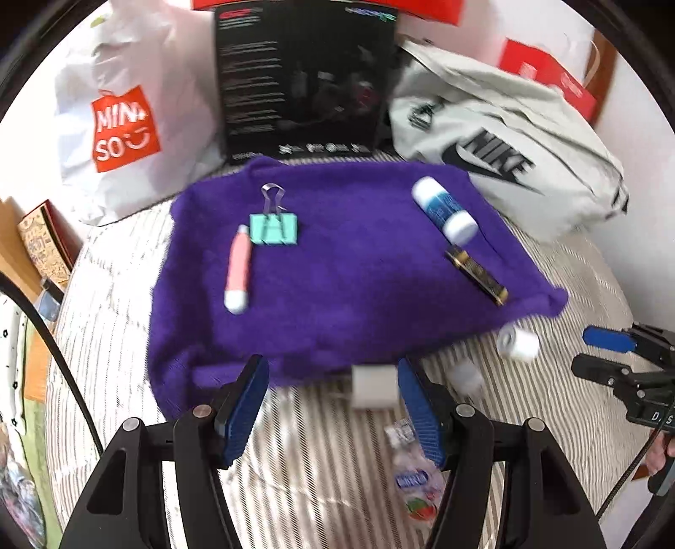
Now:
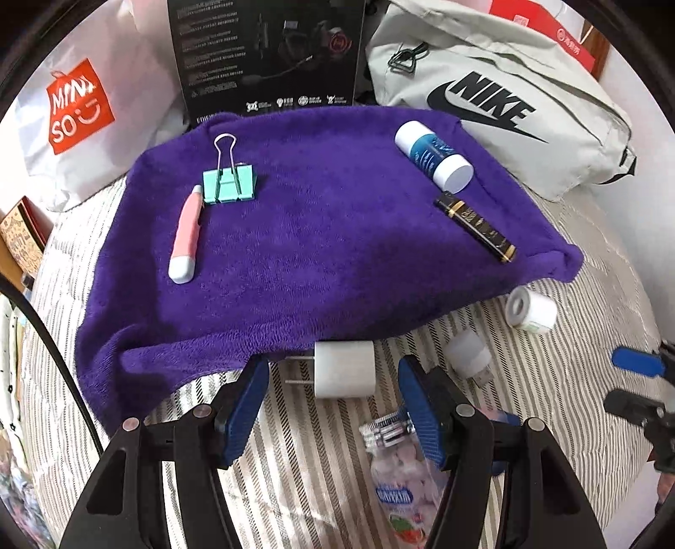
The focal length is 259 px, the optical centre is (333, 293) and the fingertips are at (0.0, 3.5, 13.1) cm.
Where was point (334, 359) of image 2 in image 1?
[367, 378]
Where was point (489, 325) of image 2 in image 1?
[483, 356]
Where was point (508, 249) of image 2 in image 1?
[502, 294]
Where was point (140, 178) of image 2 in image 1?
[189, 214]
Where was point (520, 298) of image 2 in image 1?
[508, 334]
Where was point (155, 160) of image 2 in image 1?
[202, 197]
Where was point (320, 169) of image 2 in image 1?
[350, 220]
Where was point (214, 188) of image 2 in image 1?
[261, 230]
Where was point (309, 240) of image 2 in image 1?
[343, 284]
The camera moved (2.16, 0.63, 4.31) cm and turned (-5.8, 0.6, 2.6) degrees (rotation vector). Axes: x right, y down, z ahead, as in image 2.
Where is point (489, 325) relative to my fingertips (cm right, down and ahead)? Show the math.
In image 1: (483, 356)
Lens distortion: too large to triangulate
Estimated depth ~ 15.5 cm
Right of the camera ~ 10.7 cm
Down from the camera ~ 2.2 cm
From the fingertips = (right, down, depth) - fingertips = (10.7, 2.2, 15.5) - (0.0, 3.5, 13.1) = (10.7, -1.3, 2.4) cm
Between the fingers? no
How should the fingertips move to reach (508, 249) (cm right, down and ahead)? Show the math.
In image 1: (502, 294)
Lens distortion: too large to triangulate
Estimated depth ~ 16.8 cm
Right of the camera ~ 13.8 cm
Down from the camera ~ -3.4 cm
From the fingertips = (right, down, depth) - fingertips = (13.8, -3.4, 16.8) - (0.0, 3.5, 13.1) = (13.8, -6.9, 3.7) cm
Between the fingers? no
